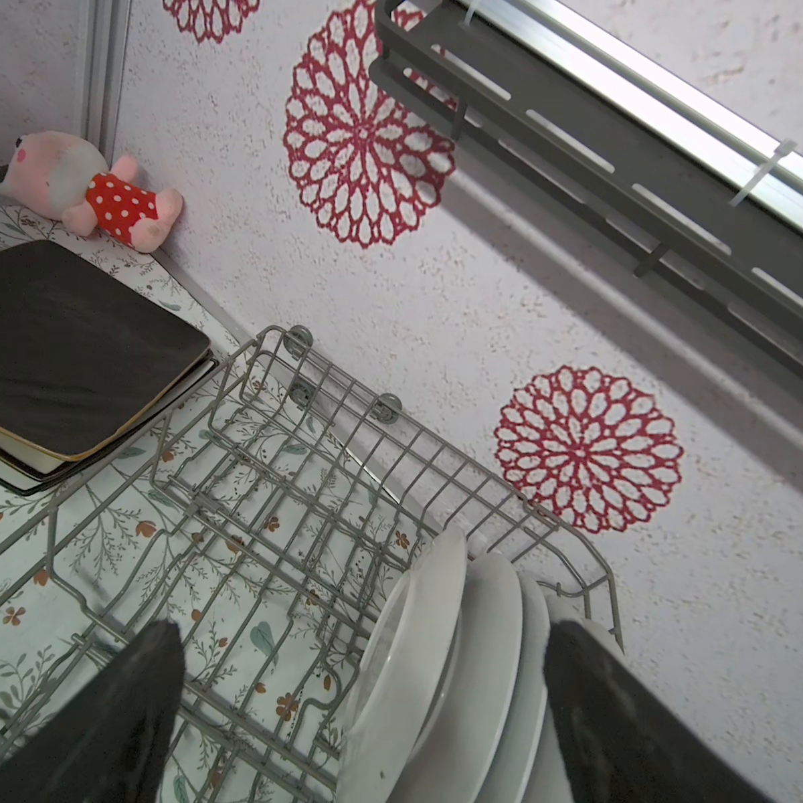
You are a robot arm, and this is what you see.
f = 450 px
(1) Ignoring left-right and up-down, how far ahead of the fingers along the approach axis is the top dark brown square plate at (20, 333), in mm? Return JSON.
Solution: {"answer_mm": 301}
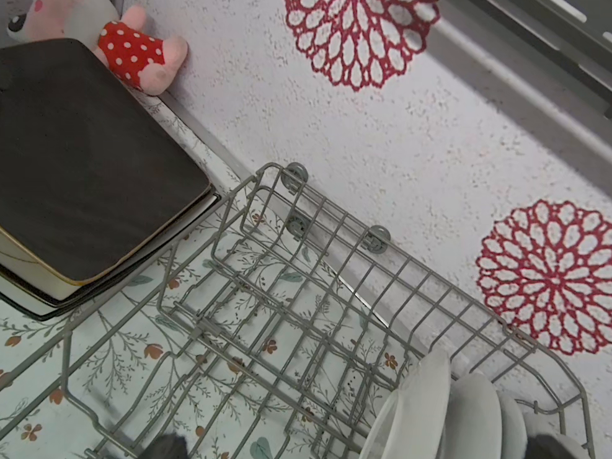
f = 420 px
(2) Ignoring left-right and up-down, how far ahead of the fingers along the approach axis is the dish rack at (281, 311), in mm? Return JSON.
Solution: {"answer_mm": 309}
